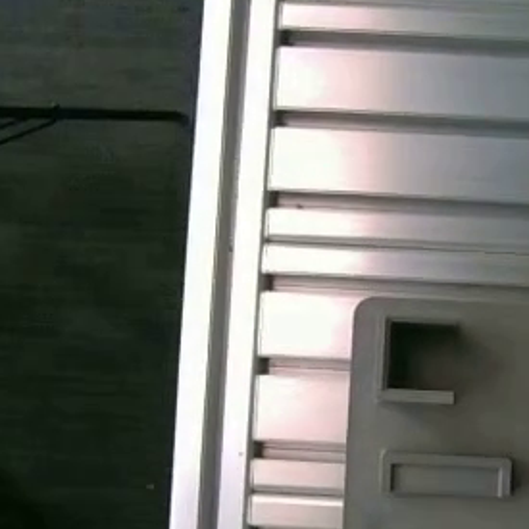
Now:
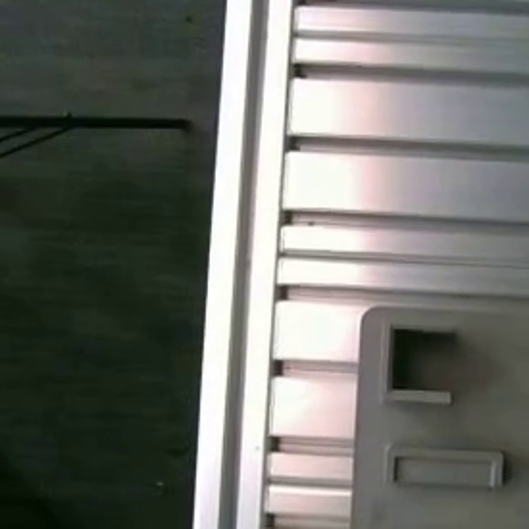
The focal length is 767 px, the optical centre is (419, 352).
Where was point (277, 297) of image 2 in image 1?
[263, 287]
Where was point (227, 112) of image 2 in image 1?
[207, 84]
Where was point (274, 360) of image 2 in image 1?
[258, 356]
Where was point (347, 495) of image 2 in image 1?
[338, 505]
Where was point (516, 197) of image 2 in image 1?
[524, 176]
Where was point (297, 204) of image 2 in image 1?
[283, 185]
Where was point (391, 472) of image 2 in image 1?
[387, 480]
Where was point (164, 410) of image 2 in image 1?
[156, 411]
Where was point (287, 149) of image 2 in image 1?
[273, 124]
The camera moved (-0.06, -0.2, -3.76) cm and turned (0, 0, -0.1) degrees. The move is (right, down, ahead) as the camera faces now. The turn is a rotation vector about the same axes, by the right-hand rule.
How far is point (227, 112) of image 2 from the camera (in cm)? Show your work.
Same point in image 1: (207, 84)
Lens distortion: small
With the camera's turn undone = (207, 84) rotated by (0, 0, 0.1) degrees = (207, 84)
Parallax in y = 84 - 112 = -28 px
Pixels from centre = 84 - 352 = -268 px
Depth = (focal length * move down - pixels from centre * move ahead) / parallax = (767 * (-0.2) - (-268) * (-3.76)) / (-28) = (-153.4 - 1007.68) / (-28) = -1161.08 / (-28) = 41.5 cm
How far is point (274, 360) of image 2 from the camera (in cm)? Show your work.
Same point in image 1: (258, 356)
Lens distortion: small
With the camera's turn undone = (258, 356) rotated by (0, 0, 0.1) degrees = (258, 356)
Parallax in x = 258 - 274 = -16 px
Pixels from centre = 258 - 419 = -161 px
Depth = (focal length * move right - pixels from centre * move ahead) / parallax = (767 * (-0.06) - (-161) * (-3.76)) / (-16) = (-46.02 - 605.36) / (-16) = -651.38 / (-16) = 40.7 cm
